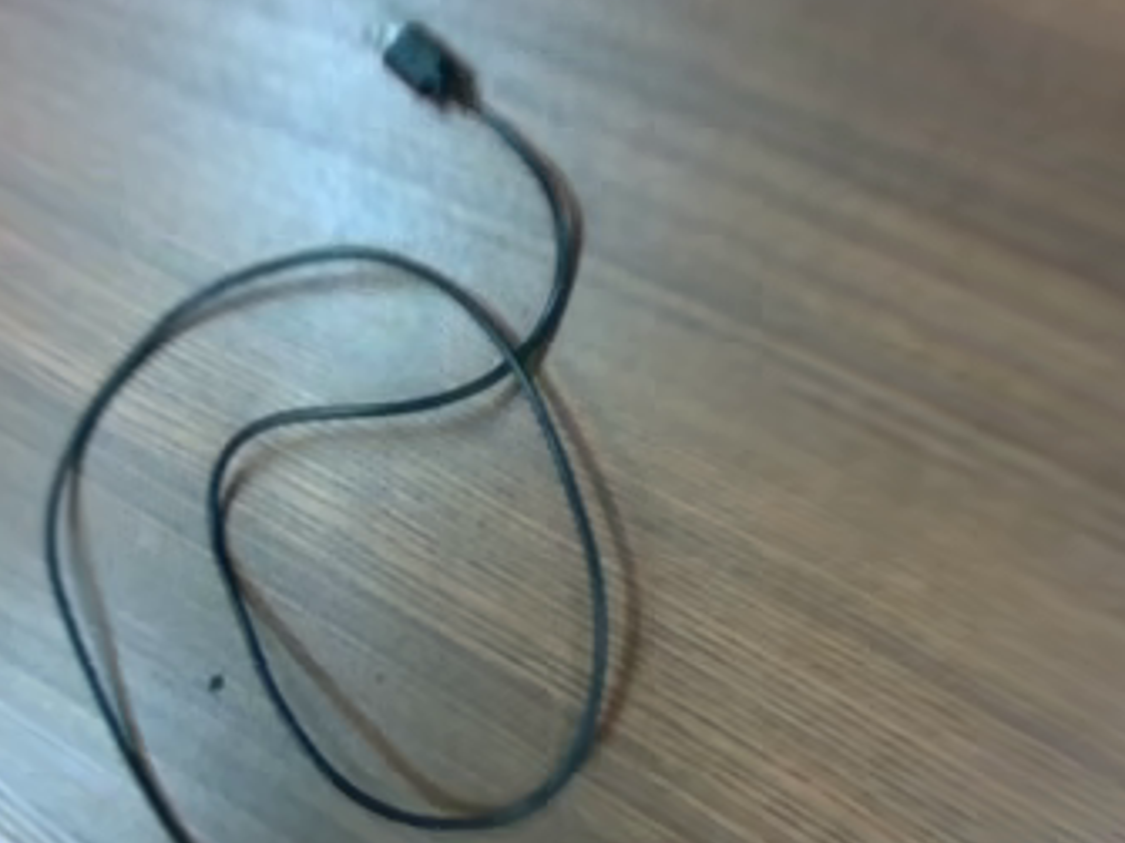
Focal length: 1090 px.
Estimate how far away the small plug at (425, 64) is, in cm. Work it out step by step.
Physical size: about 3.0 cm
Edge pixels: (387, 31), (471, 103)
Apparent size = sqrt((471 - 387)^2 + (103 - 31)^2) = 111 px
Distance from the camera = focal length * physical size / apparent size = 1090 * 3.0 / 111 = 29.5 cm
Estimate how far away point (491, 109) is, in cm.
29.9
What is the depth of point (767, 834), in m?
0.28
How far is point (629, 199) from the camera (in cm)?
28.8
